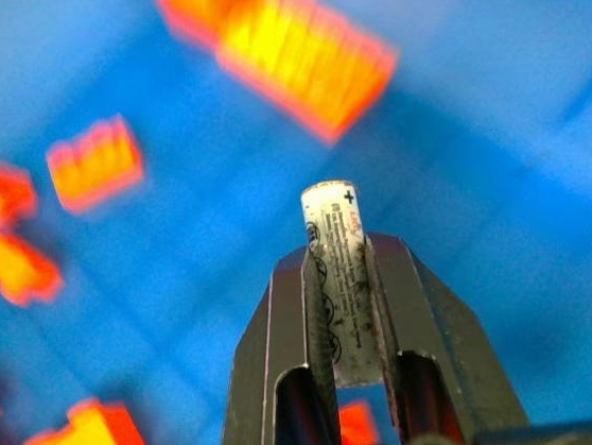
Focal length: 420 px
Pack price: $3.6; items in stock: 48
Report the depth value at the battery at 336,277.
Around 9.7 cm.
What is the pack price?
The pack price is $3.6.
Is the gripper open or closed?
Closed around an object
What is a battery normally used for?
Powering small electronic devices
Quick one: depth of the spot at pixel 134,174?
I'd say 16.4 cm.
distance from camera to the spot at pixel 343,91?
Roughly 15.5 cm from the viewpoint.
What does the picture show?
A dark gripper holds a whitish battery above a blue surface, with blurry orange and yellow blocks scattered around.
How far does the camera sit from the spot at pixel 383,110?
The spot at pixel 383,110 sits about 15.9 cm away.
